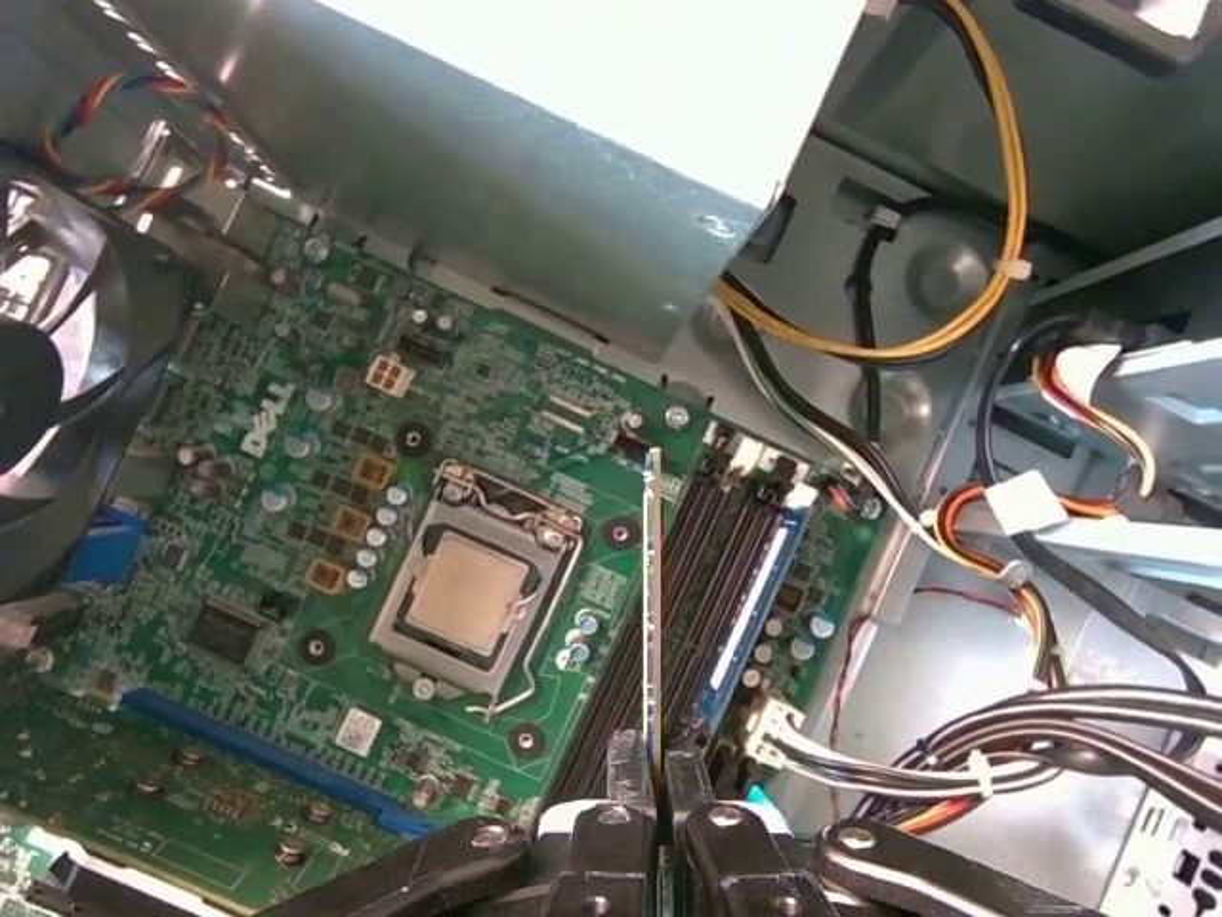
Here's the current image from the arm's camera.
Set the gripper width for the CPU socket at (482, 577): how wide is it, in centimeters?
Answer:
5.0cm
